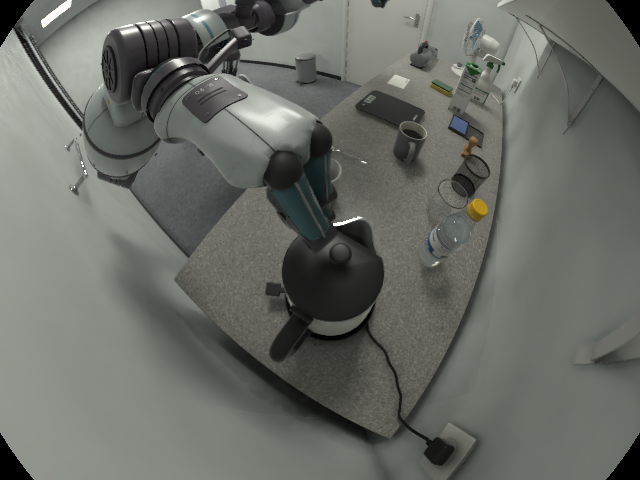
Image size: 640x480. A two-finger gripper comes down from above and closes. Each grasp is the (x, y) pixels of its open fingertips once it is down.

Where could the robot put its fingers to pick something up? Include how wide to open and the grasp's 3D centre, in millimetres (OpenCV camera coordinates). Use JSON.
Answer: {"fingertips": [[459, 204], [480, 229]], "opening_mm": 54, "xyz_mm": [243, -38, 306]}

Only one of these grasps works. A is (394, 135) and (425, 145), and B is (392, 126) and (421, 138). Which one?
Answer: A

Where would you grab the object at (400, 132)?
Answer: [[393, 137], [424, 149]]

